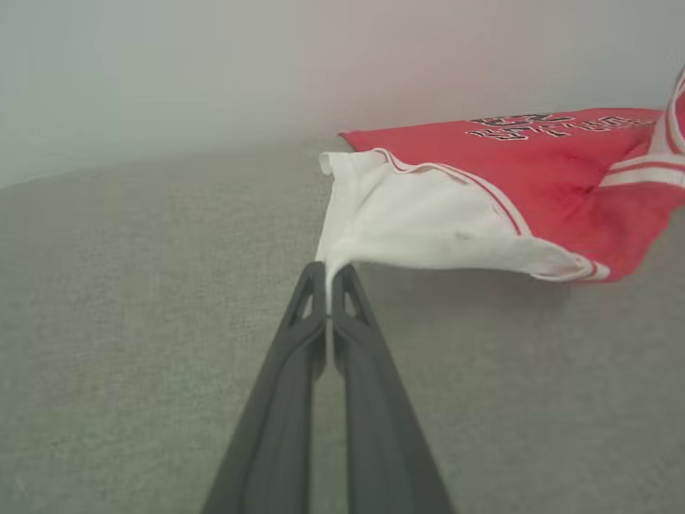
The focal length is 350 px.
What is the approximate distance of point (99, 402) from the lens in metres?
0.173

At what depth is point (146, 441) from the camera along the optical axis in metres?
0.160

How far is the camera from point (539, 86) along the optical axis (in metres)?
0.521

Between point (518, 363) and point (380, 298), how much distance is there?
3.10 inches

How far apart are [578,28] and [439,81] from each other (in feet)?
0.690

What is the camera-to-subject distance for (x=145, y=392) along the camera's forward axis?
0.573 feet

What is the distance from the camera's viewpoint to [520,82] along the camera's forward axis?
511mm

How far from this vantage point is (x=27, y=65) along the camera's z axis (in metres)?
0.380

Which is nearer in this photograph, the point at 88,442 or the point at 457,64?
the point at 88,442

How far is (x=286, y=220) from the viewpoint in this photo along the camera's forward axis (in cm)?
25.8

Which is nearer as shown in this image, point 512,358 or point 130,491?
point 130,491

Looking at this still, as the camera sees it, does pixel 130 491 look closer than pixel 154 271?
Yes

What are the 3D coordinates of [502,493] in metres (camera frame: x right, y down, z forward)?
(0.066, 0.098, 0.143)

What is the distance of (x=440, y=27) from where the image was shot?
0.435m

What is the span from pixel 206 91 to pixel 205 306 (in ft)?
1.146

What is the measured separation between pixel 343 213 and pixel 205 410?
115mm

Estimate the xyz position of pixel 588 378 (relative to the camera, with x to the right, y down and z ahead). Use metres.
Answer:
(0.123, 0.061, 0.172)
